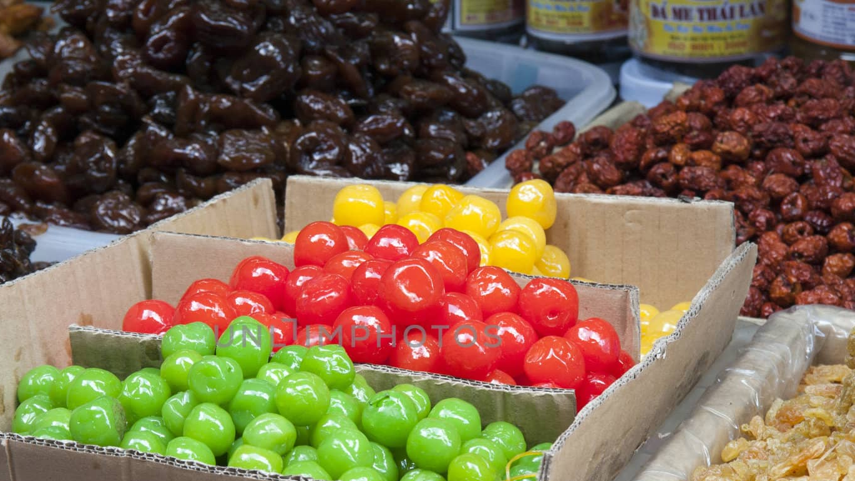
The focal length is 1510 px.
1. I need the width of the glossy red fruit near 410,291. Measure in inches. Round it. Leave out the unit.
1
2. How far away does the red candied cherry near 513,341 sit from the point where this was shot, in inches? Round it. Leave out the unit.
21
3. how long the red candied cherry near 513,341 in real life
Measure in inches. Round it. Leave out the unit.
1
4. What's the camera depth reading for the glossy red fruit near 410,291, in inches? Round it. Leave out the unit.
21
